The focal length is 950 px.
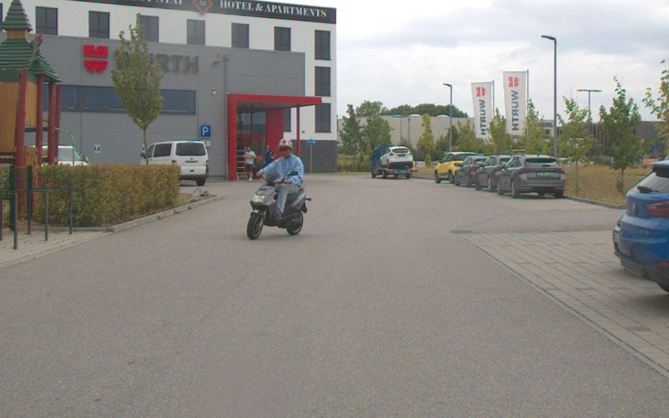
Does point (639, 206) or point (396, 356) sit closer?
point (396, 356)

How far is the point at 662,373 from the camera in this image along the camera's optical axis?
6.64 meters

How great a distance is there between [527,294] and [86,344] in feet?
16.2

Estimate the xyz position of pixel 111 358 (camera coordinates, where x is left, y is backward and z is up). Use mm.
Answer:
(1598, -6957, -1021)

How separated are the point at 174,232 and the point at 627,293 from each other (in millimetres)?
9861

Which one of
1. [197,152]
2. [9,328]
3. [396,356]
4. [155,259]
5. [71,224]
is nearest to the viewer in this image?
[396,356]

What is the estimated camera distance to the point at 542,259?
539 inches

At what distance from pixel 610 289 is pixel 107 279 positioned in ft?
19.0

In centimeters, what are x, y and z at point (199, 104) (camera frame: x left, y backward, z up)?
(700, -4939, 516)

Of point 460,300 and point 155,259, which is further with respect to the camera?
point 155,259

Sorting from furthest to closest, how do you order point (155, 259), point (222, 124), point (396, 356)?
point (222, 124), point (155, 259), point (396, 356)

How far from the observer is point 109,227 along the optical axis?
17759mm

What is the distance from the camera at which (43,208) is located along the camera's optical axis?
59.4 ft

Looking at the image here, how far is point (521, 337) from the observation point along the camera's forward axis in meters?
7.98

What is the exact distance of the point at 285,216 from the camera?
55.9 ft

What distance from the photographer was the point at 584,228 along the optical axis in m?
18.6

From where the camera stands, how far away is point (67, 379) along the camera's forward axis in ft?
20.7

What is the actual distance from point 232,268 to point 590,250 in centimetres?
583

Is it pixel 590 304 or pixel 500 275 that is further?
pixel 500 275

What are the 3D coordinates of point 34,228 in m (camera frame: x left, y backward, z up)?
(5.47, -17.61, -0.32)

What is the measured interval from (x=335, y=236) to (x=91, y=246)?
4.41 meters

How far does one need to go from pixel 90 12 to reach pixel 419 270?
68847mm

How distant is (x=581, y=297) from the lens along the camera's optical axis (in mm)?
10136
